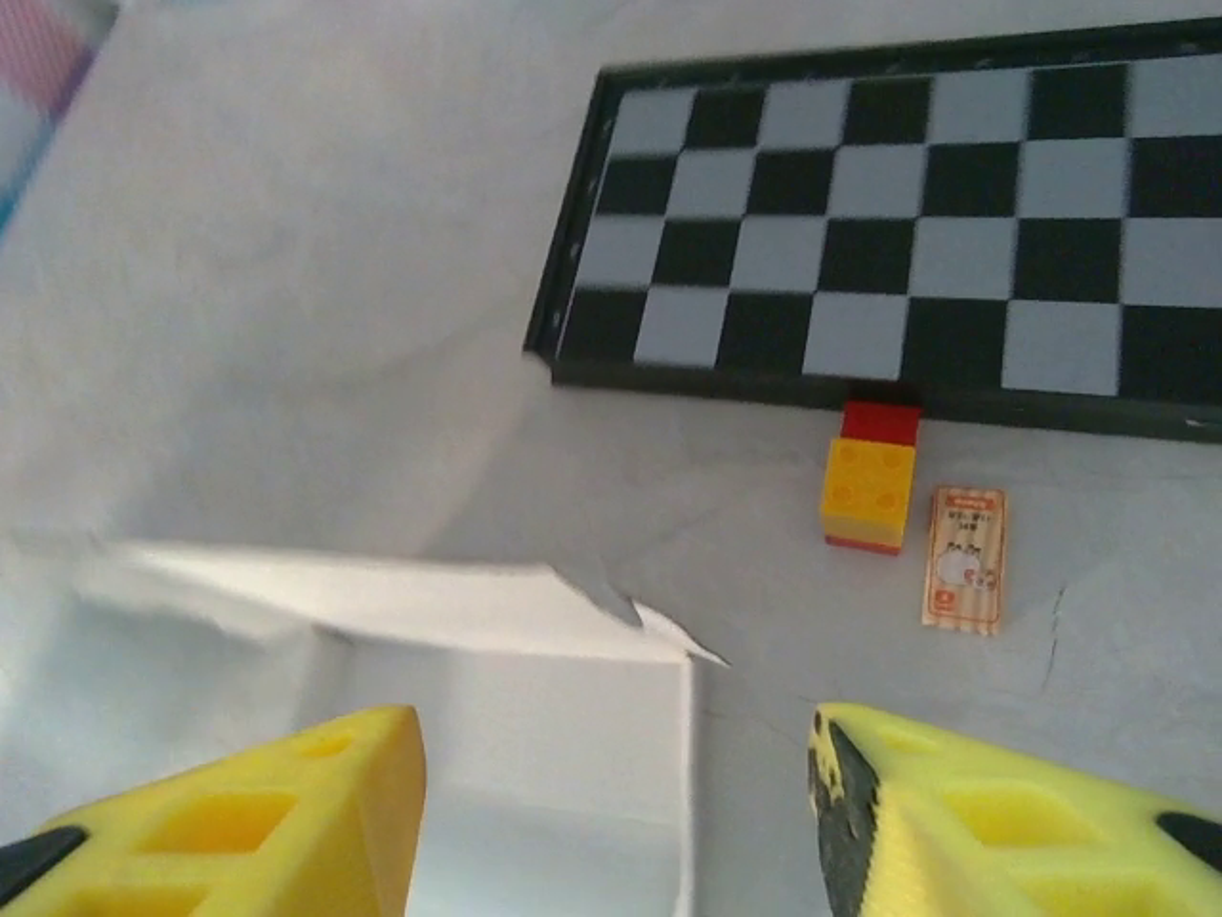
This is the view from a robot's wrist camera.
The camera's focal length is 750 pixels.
* **the yellow brick at (867, 486) grip opening:** 0.030 m.
